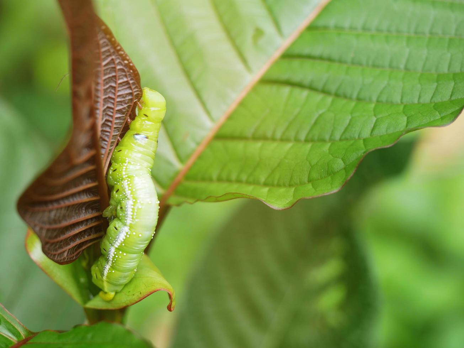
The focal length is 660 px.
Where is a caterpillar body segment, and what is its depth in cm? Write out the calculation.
Pixel: (130, 199)
Opposite edges: (110, 299), (150, 90)
Span in pixels = √((150 − 110)² + (299 − 90)²) = 213 px
Real span ≈ 6.2 cm
Distance = focal length × real span ÷ span in pixels = 660 × 6.2 ÷ 213 = 19.2 cm
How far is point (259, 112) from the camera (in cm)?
21.6
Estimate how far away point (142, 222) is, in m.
0.190
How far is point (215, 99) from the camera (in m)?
0.220
